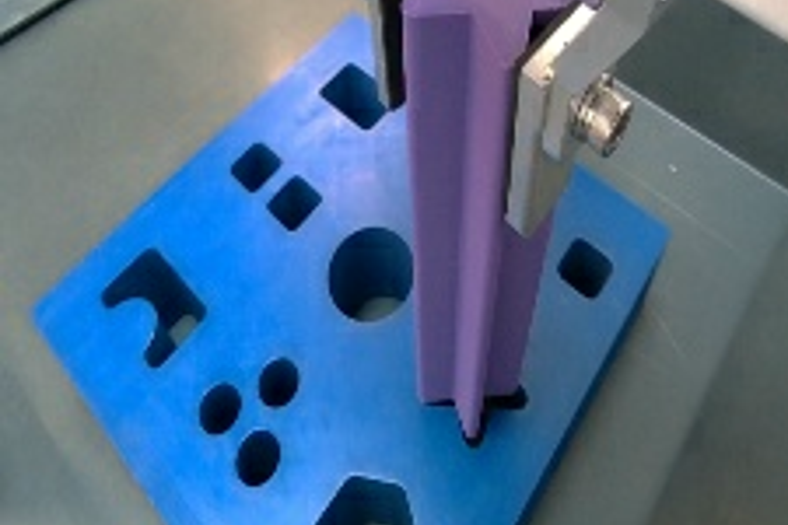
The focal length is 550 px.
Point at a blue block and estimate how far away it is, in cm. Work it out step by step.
Position in the image: (225, 341)
Endpoints: (128, 225), (531, 497)
Size in the image = sqrt((531 - 128)^2 + (497 - 225)^2) = 486 px
Physical size ≈ 22.7 cm
Depth = focal length * physical size / size in the image = 550 * 22.7 / 486 = 25.7 cm
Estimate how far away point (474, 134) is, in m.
0.131
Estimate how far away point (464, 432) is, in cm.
22.9
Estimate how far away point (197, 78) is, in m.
0.415
